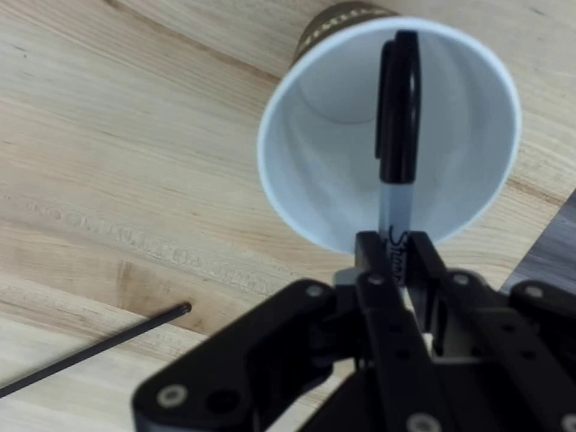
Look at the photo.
Could you estimate how far the spot at (467, 132) is from the camera?
Options: 174mm | 109mm | 68mm | 278mm
174mm
Work out how far the sharpie @ (398, 126) is from the camera's viewpoint.
Options: 148mm | 305mm
148mm
Please report the distance between the lens and the spot at (180, 236).
Options: 296mm | 1148mm | 583mm
296mm
